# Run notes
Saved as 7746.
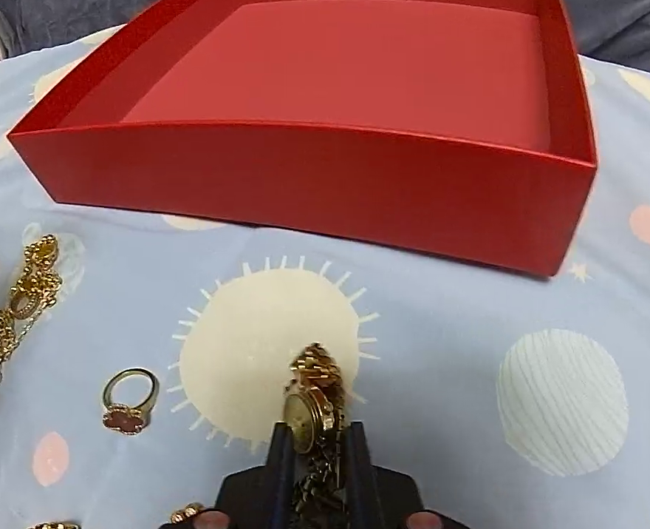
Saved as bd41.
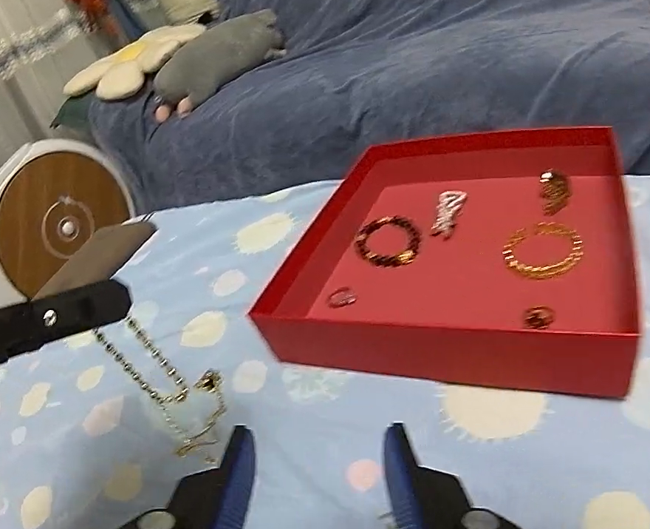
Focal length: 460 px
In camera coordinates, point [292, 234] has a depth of 0.461 meters.
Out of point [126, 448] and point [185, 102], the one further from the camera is point [185, 102].
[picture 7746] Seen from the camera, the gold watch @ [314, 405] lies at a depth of 0.121 meters.
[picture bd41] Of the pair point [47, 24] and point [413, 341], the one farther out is point [47, 24].
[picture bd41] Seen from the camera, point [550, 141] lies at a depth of 0.357 meters.
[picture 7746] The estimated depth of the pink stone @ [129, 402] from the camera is 0.137 meters.
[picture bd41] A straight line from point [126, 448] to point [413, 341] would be 0.229 meters long.
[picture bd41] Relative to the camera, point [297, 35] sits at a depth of 1.344 meters.
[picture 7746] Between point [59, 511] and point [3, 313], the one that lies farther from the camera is point [3, 313].
